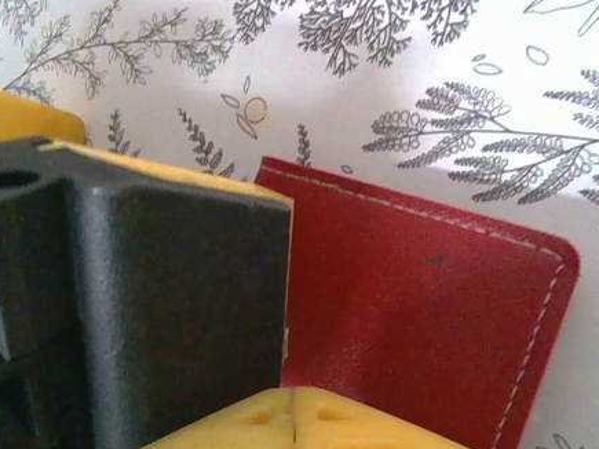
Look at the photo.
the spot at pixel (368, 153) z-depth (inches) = 5.2
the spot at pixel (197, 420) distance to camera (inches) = 3.1
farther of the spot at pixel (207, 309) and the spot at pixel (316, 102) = spot at pixel (316, 102)
